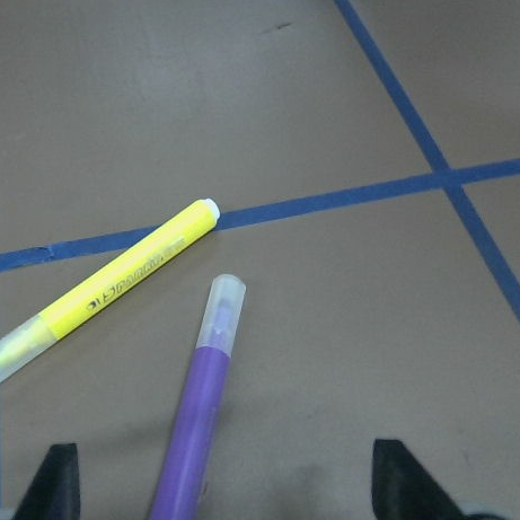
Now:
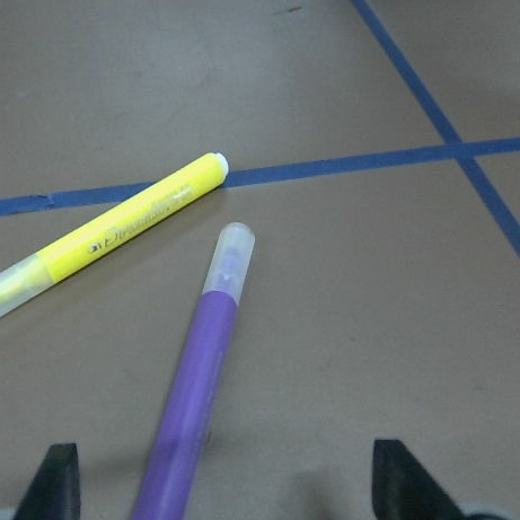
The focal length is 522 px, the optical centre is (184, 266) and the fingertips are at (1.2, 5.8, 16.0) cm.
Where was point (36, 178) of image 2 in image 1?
[37, 229]
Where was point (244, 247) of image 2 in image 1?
[234, 298]
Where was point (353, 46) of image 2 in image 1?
[343, 66]
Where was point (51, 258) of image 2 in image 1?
[52, 318]
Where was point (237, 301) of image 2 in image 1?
[229, 353]
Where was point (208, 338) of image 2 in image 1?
[202, 393]
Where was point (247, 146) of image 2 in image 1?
[238, 184]
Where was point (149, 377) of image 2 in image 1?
[149, 430]
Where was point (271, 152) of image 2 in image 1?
[261, 190]
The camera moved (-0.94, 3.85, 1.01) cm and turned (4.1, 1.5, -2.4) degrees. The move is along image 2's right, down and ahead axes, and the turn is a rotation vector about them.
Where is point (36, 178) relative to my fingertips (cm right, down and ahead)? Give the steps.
Match in image 1: (37, 229)
Lens distortion: small
With the camera's turn undone = (37, 229) rotated by (-4.1, -1.5, 2.4) degrees = (24, 260)
Disparity in y = 260 - 178 = 82 px
Pixels from centre = 260 - 266 = -6 px
Depth = (focal length * move down - pixels from centre * move ahead) / disparity = (522 * 3.85 - (-6) * 1.01) / 82 = (2009.7 - (-6.06)) / 82 = 2015.76 / 82 = 24.6 cm
Right of the camera = (x - centre x) * depth / focal length = (36 - 184) * 24.6 / 522 = -7.0 cm
Down from the camera = (y - centre y) * depth / focal length = (178 - 266) * 24.6 / 522 = -4.1 cm
From the fingertips = (right, down, depth) - fingertips = (-7.0, -4.1, 24.6) - (1.2, 5.8, 16.0) = (-8.2, -9.9, 8.6) cm
Between the fingers? no
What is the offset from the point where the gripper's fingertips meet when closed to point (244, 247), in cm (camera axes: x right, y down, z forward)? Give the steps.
Match in image 1: (234, 298)
Lens distortion: small
With the camera's turn undone = (234, 298) rotated by (-4.1, -1.5, 2.4) degrees = (218, 337)
Disparity in y = 337 - 247 = 90 px
Pixels from centre = 337 - 266 = 71 px
Depth = (focal length * move down - pixels from centre * move ahead) / disparity = (522 * 3.85 - 71 * 1.01) / 90 = (2009.7 - 71.71) / 90 = 1937.99 / 90 = 21.5 cm
Right of the camera = (x - centre x) * depth / focal length = (244 - 184) * 21.5 / 522 = 2.5 cm
Down from the camera = (y - centre y) * depth / focal length = (247 - 266) * 21.5 / 522 = -0.8 cm
From the fingertips = (right, down, depth) - fingertips = (2.5, -0.8, 21.5) - (1.2, 5.8, 16.0) = (1.3, -6.6, 5.5) cm
Between the fingers? no
